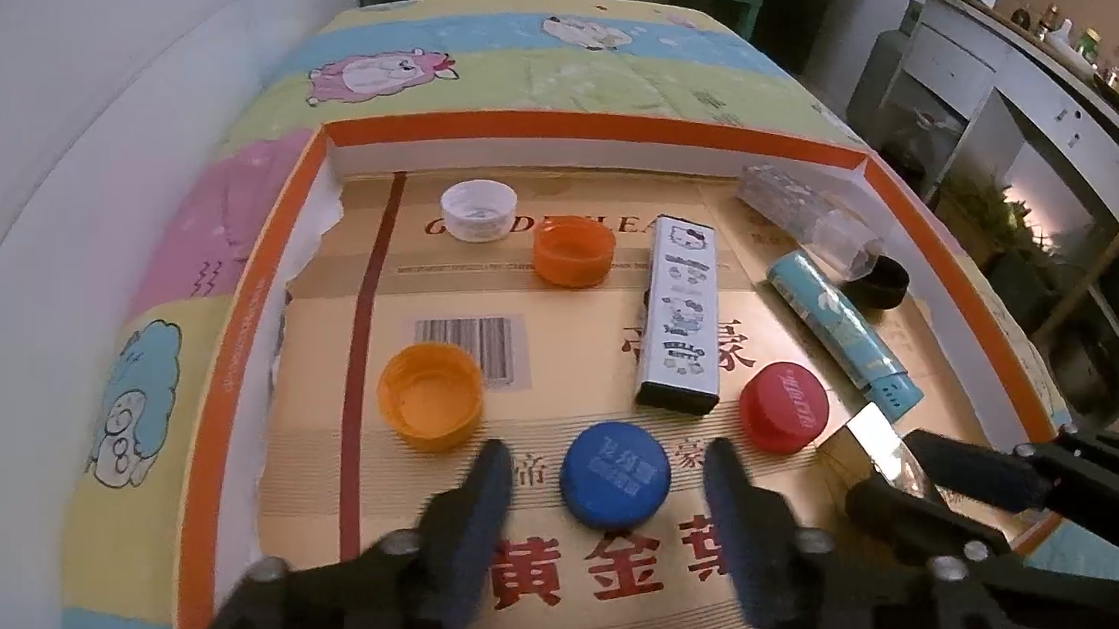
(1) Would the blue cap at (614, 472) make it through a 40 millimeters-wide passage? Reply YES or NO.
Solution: YES
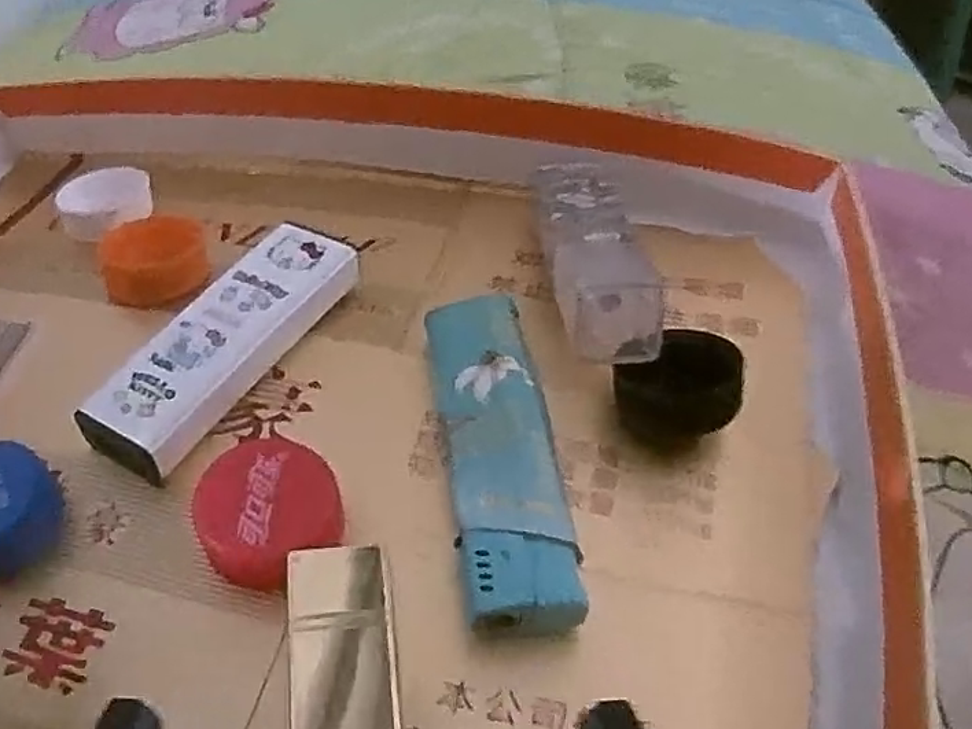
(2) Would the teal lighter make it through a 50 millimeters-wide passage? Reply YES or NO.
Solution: YES
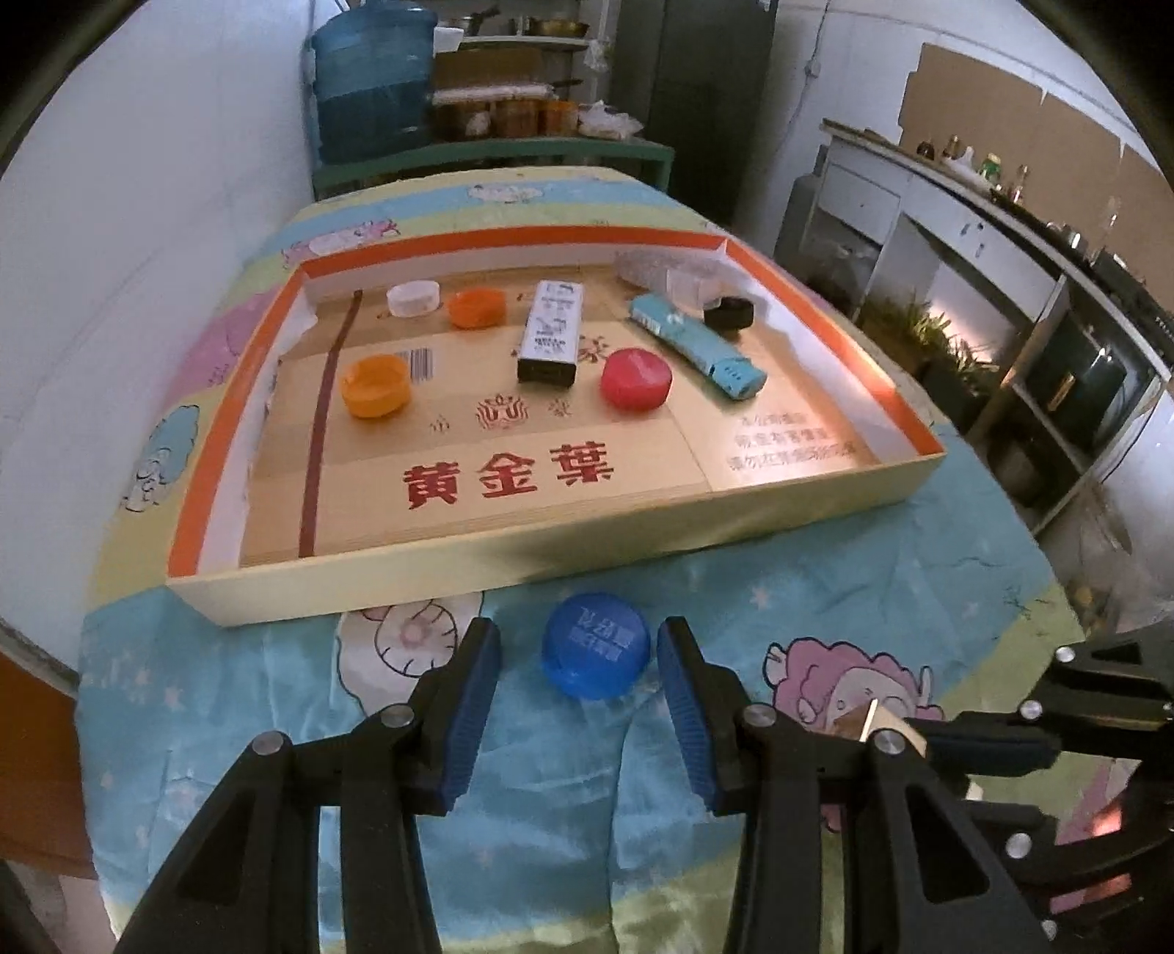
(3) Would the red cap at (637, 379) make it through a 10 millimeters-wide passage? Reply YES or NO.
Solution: NO
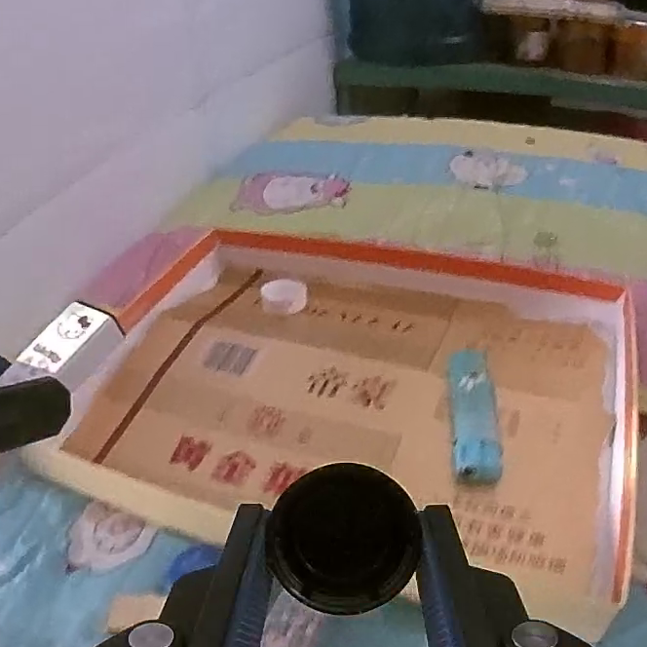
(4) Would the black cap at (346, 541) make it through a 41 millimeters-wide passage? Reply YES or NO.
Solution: YES
